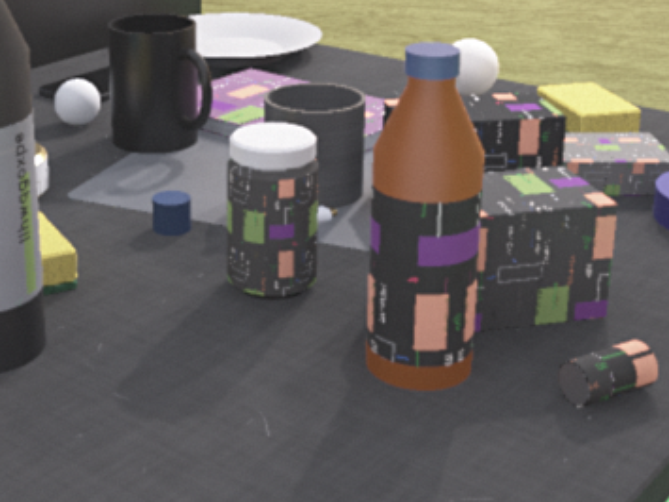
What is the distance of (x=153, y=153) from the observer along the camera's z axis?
1.081 meters

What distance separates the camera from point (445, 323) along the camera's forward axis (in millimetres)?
715

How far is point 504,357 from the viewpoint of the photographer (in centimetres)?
76.9

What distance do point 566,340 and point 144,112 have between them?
17.53 inches

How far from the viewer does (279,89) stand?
1.000 m

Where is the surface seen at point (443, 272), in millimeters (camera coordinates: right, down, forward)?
(59, 11, 701)

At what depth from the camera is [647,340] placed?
0.795m

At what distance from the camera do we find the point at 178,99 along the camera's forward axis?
3.513ft

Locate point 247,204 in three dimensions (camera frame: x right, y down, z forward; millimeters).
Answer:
(-56, -29, 799)

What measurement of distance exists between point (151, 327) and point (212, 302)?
2.00 inches

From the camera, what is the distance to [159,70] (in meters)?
1.052

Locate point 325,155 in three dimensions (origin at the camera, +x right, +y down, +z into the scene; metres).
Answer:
(-0.007, -0.073, 0.956)

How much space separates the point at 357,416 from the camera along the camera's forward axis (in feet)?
2.303

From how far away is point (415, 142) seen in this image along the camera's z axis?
0.677 meters
